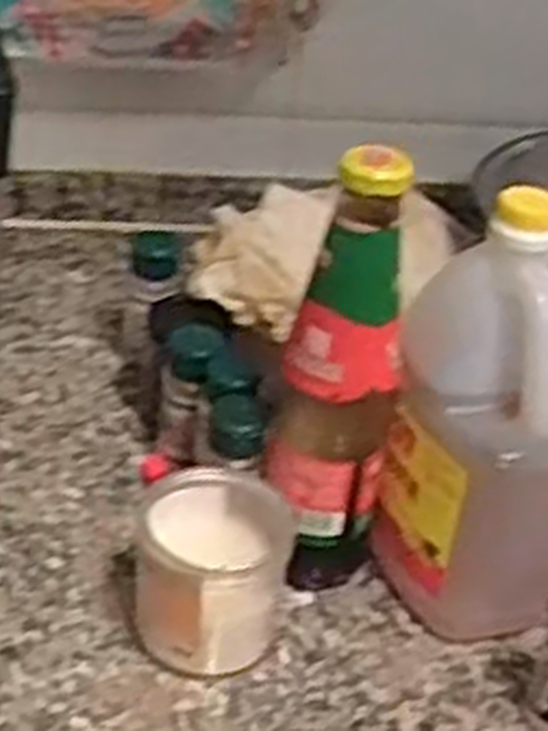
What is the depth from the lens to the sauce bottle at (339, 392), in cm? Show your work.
Edge pixels: (376, 144), (305, 590)
Actual span parallel to the image plane ≈ 25.3 cm
Span in the image = √((376 − 305)² + (590 − 144)²) = 452 px
Focal length ≈ 1320 px
Depth = focal length × actual span ÷ span in the image = 1320 × 25.3 ÷ 452 = 73.9 cm
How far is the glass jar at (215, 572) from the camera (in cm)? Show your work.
Edge pixels: (210, 467), (210, 677)
Actual span parallel to the image plane ≈ 11.8 cm
Span in the image = 677 − 467 = 210 px
Depth = focal length × actual span ÷ span in the image = 1320 × 11.8 ÷ 210 = 74.2 cm
